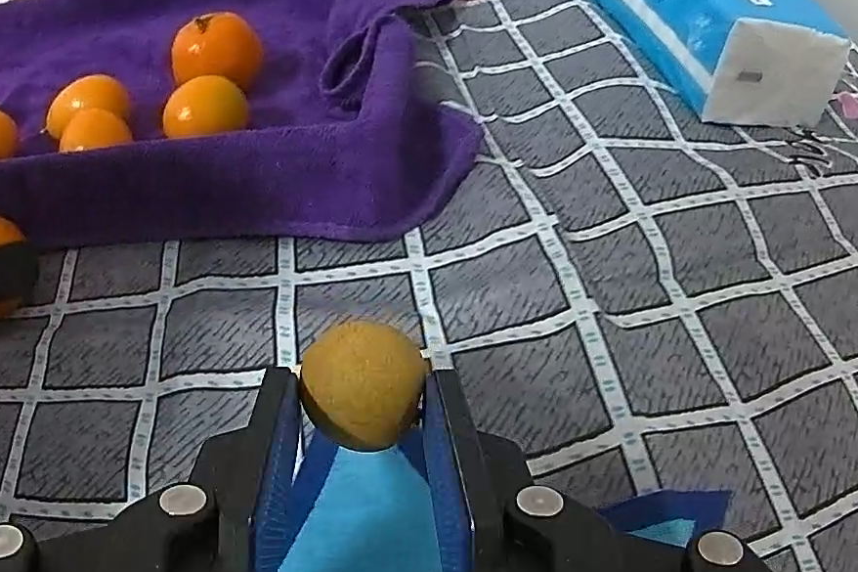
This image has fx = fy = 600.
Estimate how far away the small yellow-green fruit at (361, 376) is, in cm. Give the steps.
Actual size ~ 2.6 cm
Edge pixels: (344, 446), (375, 321)
Size in pixels = sqrt((375 - 344)**2 + (446 - 321)**2) = 129 px
Depth = focal length * actual size / size in pixels = 600 * 2.6 / 129 = 12.1 cm
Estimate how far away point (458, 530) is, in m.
0.074
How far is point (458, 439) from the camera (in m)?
0.092
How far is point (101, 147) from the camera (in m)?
0.212
